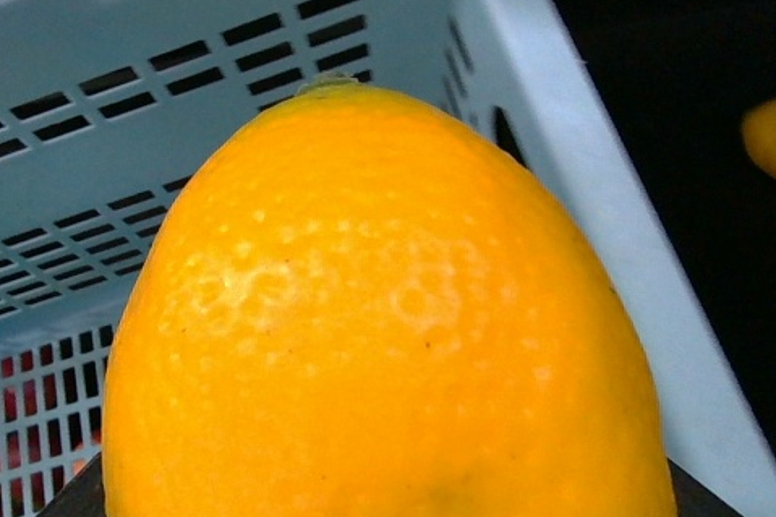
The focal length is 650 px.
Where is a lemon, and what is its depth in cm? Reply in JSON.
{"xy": [388, 360], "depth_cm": 5.9}
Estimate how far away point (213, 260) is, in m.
0.065
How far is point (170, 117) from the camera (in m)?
0.268
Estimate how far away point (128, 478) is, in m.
0.066
